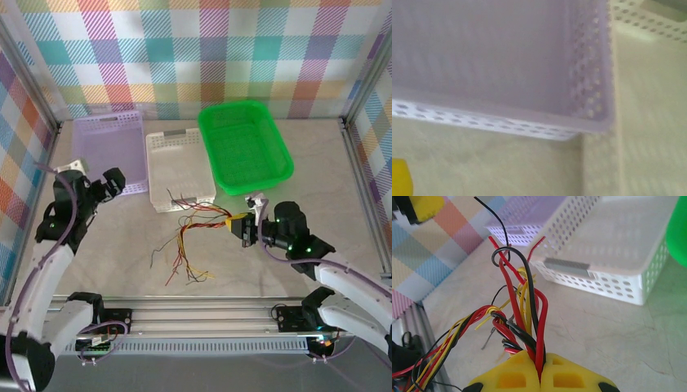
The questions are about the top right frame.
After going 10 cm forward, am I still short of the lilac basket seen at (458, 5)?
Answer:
yes
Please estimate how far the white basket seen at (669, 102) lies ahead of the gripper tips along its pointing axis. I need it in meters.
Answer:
0.291
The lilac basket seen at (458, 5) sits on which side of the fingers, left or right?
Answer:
left
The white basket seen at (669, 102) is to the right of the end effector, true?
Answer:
yes
